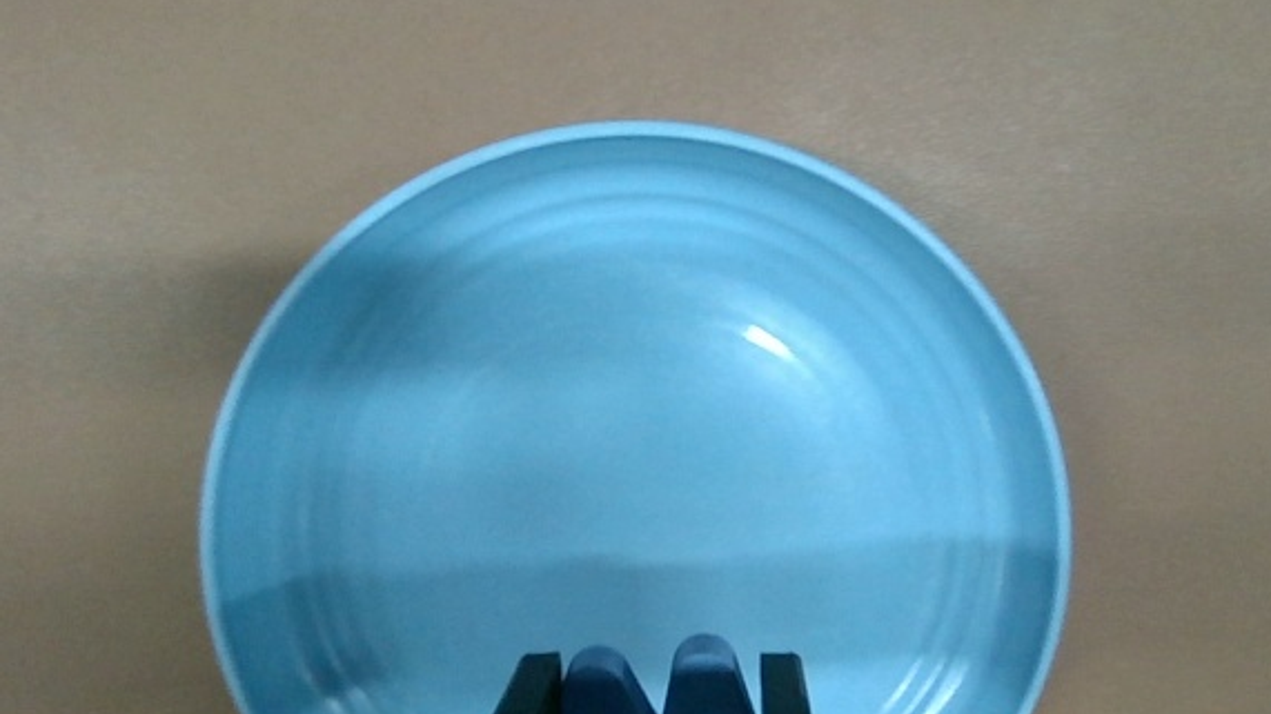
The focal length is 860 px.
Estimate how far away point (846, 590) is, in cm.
22.1
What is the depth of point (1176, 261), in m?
0.22
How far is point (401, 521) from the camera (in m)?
0.21
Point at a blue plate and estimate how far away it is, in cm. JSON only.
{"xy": [635, 388], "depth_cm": 21.3}
